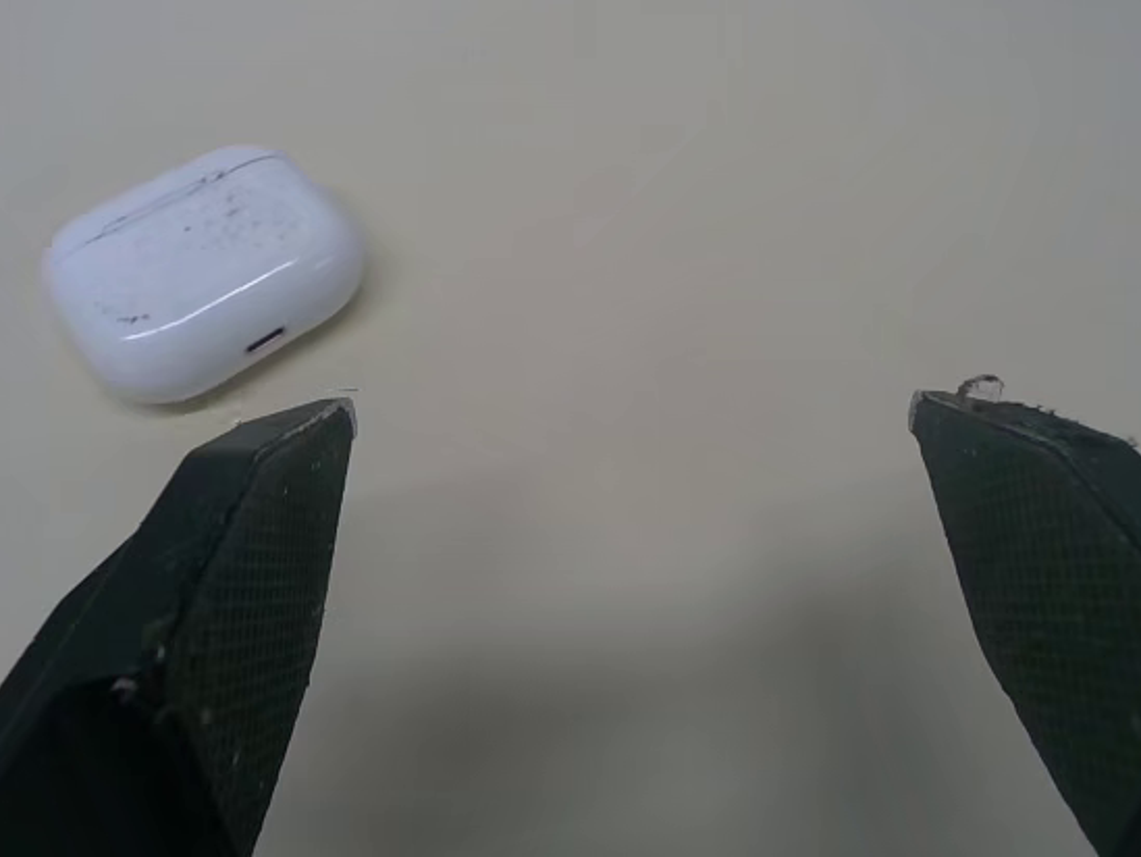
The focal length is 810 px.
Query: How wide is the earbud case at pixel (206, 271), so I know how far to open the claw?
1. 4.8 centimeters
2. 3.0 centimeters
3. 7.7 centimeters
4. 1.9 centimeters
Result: 1.
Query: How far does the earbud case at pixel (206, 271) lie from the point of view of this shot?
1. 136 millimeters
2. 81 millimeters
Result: 1.
